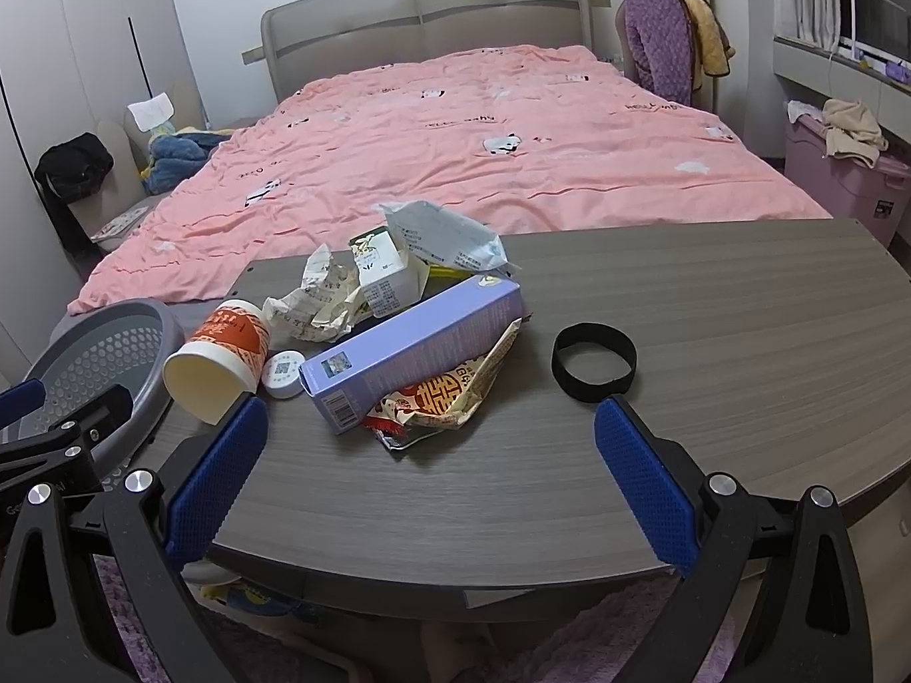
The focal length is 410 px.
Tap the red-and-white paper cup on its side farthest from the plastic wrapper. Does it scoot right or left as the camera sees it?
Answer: right
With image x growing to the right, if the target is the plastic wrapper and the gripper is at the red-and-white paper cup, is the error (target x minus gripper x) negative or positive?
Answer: positive
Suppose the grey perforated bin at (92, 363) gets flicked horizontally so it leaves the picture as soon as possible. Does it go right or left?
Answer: left
